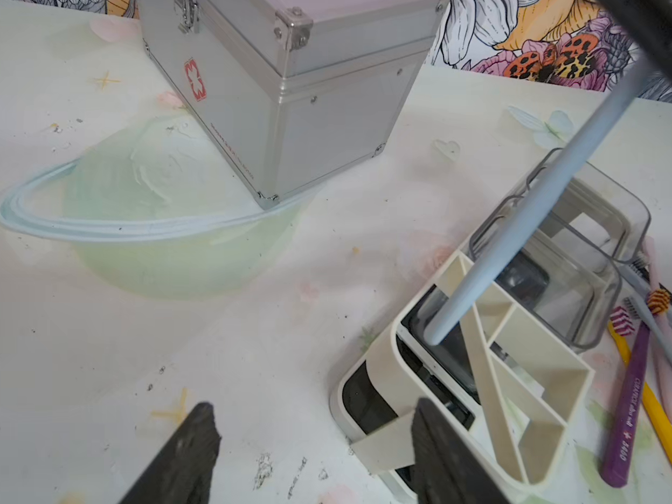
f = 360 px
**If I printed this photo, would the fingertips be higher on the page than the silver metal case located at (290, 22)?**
no

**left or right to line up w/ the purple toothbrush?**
right

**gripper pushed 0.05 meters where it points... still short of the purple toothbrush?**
yes

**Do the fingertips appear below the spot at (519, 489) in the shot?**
no

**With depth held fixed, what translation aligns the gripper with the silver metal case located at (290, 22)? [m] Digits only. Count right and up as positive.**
[-0.015, +0.088]

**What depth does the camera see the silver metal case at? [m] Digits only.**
0.203

